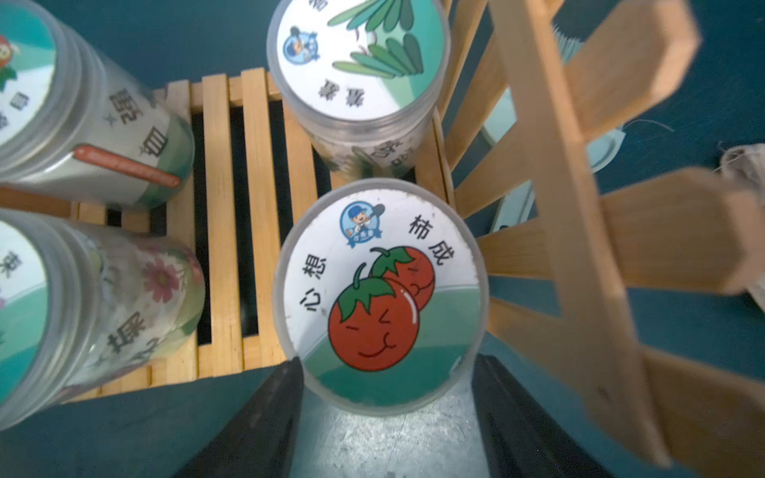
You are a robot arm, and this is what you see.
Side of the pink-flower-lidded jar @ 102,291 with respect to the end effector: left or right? Left.
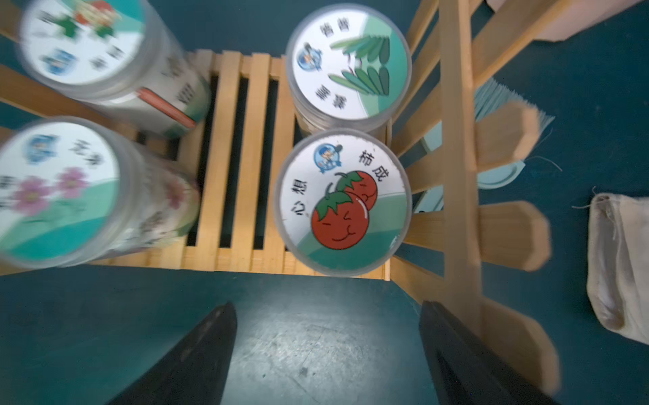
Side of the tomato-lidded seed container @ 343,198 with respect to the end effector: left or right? Right.
